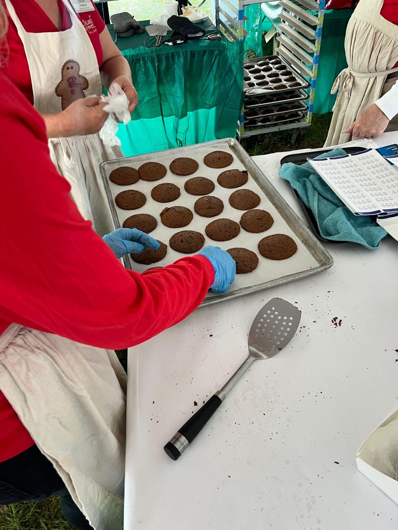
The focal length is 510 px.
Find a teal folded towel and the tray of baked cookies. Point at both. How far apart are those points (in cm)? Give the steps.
Teal folded towel: at (331, 207), depth ≈ 125.8 cm
Tray of baked cookies: at (211, 214), depth ≈ 137.9 cm
Offset in the image plane ≈ 29.3 cm
Depth offset = 137.9 - 125.8 = 12.1 cm
Distance = √(offset in the image plane² + depth offset²) = √(29.3² + 12.1²) = 31.7 cm
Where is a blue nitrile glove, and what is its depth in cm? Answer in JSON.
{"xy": [129, 241], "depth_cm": 118.3}
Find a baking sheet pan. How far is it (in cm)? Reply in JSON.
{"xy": [257, 184], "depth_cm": 142.5}
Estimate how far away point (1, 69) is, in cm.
65.3
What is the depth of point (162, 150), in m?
1.539
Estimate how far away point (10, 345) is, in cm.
88.3
